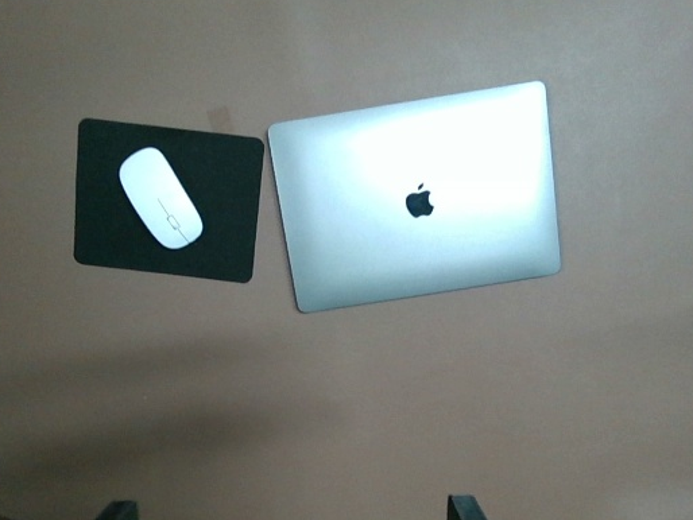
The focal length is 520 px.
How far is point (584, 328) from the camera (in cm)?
60.7
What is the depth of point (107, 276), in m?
0.600
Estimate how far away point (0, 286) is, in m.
0.603
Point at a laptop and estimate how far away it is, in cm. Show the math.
Pixel: (425, 197)
Edge pixels: (282, 219), (551, 176)
Span in the image = √((551 − 282)² + (219 − 176)²) = 272 px
True span ≈ 30.1 cm
Distance = focal length × true span ÷ span in the image = 520 × 30.1 ÷ 272 = 57.5 cm
